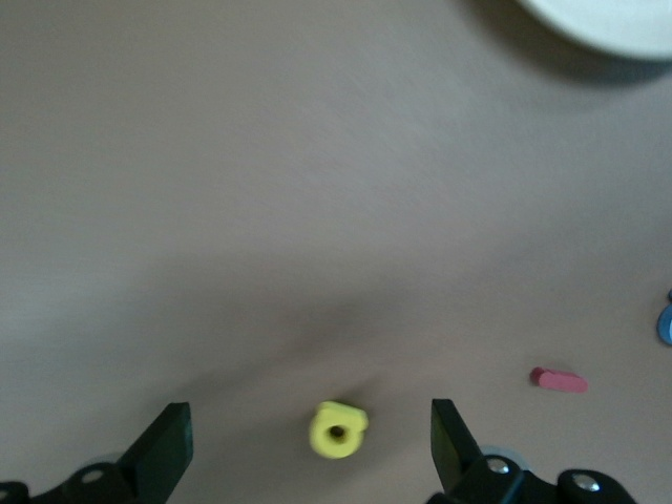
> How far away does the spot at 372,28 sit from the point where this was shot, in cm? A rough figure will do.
20 cm
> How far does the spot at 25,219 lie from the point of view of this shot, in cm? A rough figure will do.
19 cm
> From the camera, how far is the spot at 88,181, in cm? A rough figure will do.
19 cm
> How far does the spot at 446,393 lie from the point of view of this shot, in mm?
220 mm
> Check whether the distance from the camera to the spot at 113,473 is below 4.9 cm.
No
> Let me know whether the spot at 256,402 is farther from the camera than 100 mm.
Yes
